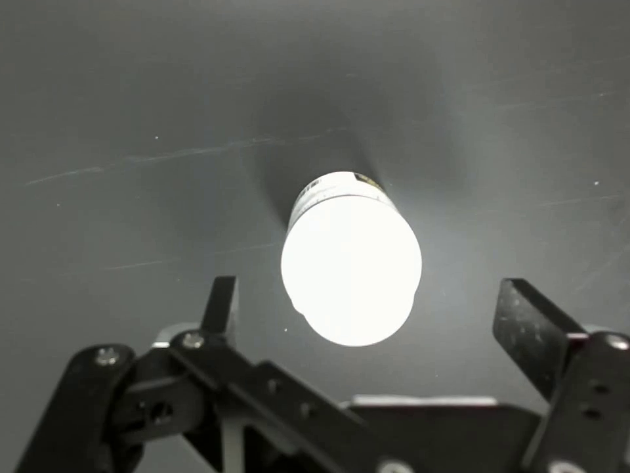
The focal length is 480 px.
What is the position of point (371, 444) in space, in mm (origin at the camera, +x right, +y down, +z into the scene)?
(9, 32, 75)

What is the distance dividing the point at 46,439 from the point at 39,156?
22.1cm

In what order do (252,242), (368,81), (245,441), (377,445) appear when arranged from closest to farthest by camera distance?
(377,445) < (245,441) < (368,81) < (252,242)

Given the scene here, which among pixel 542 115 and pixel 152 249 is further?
pixel 152 249

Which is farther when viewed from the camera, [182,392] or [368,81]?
[368,81]

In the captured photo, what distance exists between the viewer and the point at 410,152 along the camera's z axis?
25.8 cm

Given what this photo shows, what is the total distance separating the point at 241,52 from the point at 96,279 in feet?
0.509

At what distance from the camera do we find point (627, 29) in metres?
0.241

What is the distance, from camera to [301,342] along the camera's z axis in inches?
11.45

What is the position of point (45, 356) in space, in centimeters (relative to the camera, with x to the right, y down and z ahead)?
(-17.1, 7.6, 29.4)

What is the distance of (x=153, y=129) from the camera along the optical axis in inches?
9.98

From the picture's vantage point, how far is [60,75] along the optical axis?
24.5 cm

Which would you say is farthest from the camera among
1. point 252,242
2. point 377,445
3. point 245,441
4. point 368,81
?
point 252,242

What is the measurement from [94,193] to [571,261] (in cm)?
26.7

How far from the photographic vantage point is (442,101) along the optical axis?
250mm

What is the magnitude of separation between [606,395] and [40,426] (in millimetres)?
104

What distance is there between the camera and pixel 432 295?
0.924 feet

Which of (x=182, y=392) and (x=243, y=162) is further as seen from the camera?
(x=243, y=162)

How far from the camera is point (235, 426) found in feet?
0.306

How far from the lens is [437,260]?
275mm

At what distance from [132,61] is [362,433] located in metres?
0.230

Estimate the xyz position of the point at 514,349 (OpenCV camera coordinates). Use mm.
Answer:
(61, 35, 153)

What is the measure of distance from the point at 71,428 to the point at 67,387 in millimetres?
13
